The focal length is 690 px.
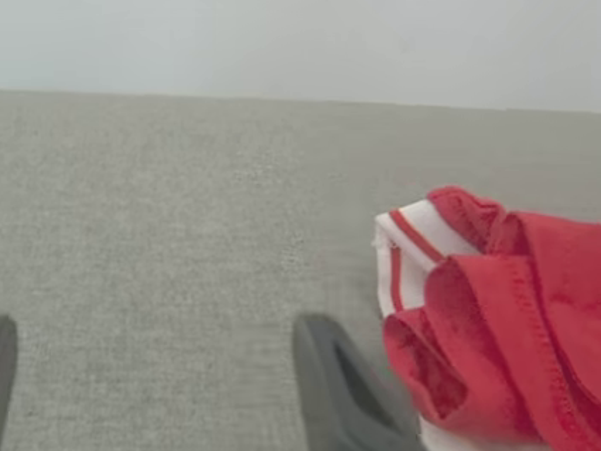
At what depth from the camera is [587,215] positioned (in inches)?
13.62

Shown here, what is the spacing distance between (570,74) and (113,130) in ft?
1.591

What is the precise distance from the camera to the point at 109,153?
1.108 feet

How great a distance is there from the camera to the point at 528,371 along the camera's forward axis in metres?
0.200

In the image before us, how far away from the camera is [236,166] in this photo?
1.128 feet

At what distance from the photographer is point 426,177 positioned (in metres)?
0.359

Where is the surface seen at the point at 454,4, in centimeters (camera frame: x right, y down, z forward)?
(12.7, -18.6, 65.2)

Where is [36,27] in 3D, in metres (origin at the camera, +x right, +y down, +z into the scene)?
(-0.222, -0.171, 0.573)

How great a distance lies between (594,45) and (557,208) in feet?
1.320

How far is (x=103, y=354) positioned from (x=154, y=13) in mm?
444

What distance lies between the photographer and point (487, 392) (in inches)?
7.70

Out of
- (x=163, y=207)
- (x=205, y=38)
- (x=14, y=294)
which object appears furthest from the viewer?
(x=205, y=38)

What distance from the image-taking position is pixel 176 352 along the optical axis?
221 millimetres

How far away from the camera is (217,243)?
0.904 feet

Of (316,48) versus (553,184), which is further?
(316,48)

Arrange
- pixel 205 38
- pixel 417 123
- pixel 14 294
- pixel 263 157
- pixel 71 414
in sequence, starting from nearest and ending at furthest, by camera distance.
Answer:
1. pixel 71 414
2. pixel 14 294
3. pixel 263 157
4. pixel 417 123
5. pixel 205 38

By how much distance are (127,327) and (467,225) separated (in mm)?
117

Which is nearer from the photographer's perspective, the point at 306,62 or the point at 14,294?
the point at 14,294

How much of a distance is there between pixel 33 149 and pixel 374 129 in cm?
19.2

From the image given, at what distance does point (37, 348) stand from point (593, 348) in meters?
0.165

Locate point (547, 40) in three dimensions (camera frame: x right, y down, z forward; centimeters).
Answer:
(21.3, -16.0, 68.5)

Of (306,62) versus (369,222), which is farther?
(306,62)

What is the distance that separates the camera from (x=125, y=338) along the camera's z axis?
0.222 metres
